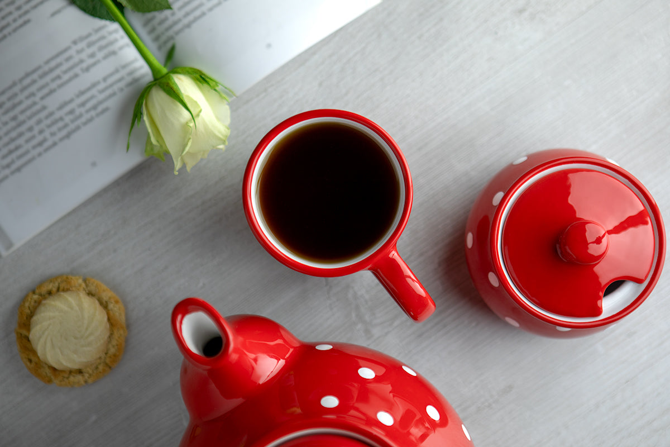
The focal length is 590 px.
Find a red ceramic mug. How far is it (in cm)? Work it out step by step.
Pixel: (334, 201)
Endpoints: (273, 129), (430, 314)
Span in pixels = √((430 - 273)² + (314 - 129)²) = 243 px
True span ≈ 12.6 cm
Depth = focal length · true span / span in pixels = 590 · 12.6 / 243 = 30.6 cm
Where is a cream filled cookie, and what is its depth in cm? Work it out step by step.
Pixel: (71, 330)
Endpoints: (25, 365), (115, 295)
Span in pixels = √((115 - 25)² + (365 - 295)²) = 114 px
True span ≈ 6.4 cm
Depth = focal length · true span / span in pixels = 590 · 6.4 / 114 = 33.1 cm
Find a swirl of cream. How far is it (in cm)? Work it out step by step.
Pixel: (69, 330)
Endpoints: (33, 346), (106, 313)
Span in pixels = √((106 - 33)² + (346 - 313)²) = 80 px
True span ≈ 4.5 cm
Depth = focal length · true span / span in pixels = 590 · 4.5 / 80 = 33.2 cm
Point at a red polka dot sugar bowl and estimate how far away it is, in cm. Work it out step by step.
Pixel: (564, 242)
Endpoints: (466, 245), (664, 241)
Span in pixels = √((664 - 466)² + (245 - 241)²) = 198 px
True span ≈ 9.5 cm
Depth = focal length · true span / span in pixels = 590 · 9.5 / 198 = 28.3 cm
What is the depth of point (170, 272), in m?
0.34
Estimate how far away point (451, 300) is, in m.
0.35
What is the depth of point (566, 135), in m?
0.35
